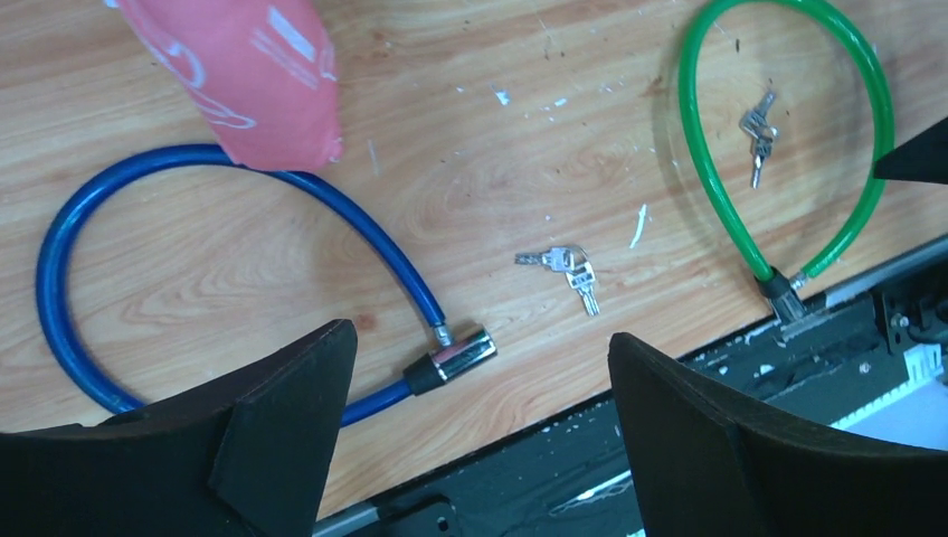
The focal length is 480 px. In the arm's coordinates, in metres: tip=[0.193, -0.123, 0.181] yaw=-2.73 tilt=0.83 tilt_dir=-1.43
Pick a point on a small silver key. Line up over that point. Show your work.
Small silver key: pixel (580, 276)
Spot straight below the gripper: (413, 282)
Error right in the image ≈ 0.121 m
Error up in the image ≈ 0.002 m
Image right, in the arm's axes = (cos(yaw), sin(yaw)) = (cos(-2.73), sin(-2.73)) = (-0.916, -0.400)
Image up, in the arm's axes = (-sin(yaw), cos(yaw)) = (0.400, -0.916)
Move = error right * image right + error up * image up = 0.121 * (-0.916, -0.400) + 0.002 * (0.400, -0.916) = (-0.110, -0.050) m
Goal = tip + move = (0.193, -0.123) + (-0.110, -0.050) = (0.083, -0.173) m
Distance to move = sqrt((-0.110)^2 + (-0.050)^2) = 0.121 m
Lined up before the move (within 0.02 m)? 0.121 >= 0.02, so no
